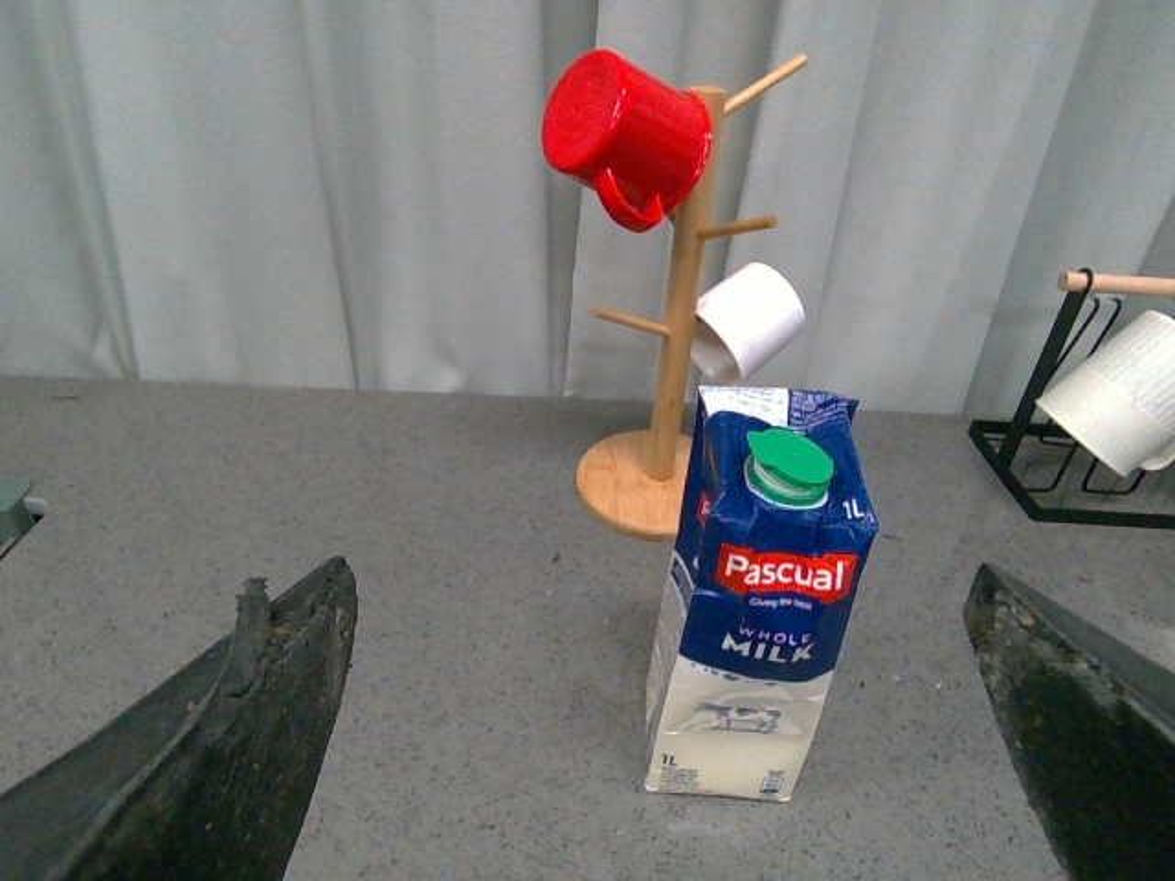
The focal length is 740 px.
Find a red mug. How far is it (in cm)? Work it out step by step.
Pixel: (630, 136)
Edge pixels: (561, 76), (691, 189)
Apparent size = sqrt((691 - 561)**2 + (189 - 76)**2) = 172 px
Physical size ~ 9.5 cm
Distance from the camera = focal length * physical size / apparent size = 740 * 9.5 / 172 = 40.9 cm
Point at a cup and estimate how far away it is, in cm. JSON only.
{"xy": [1115, 402], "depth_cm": 51.5}
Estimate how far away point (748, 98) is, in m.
0.435
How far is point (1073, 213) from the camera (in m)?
0.631
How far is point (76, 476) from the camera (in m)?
0.562
